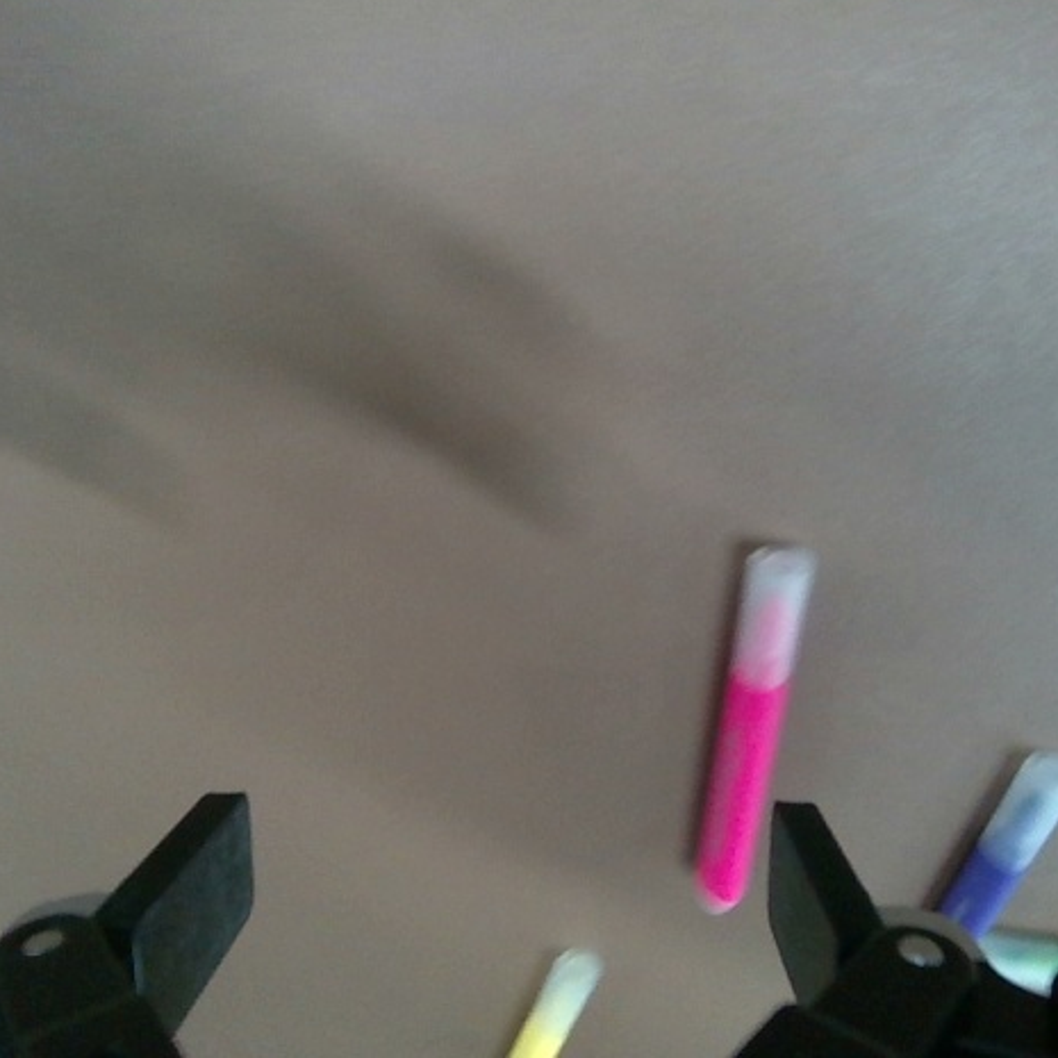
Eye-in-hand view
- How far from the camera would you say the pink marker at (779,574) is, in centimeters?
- 22.1 cm
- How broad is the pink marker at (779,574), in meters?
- 0.016 m
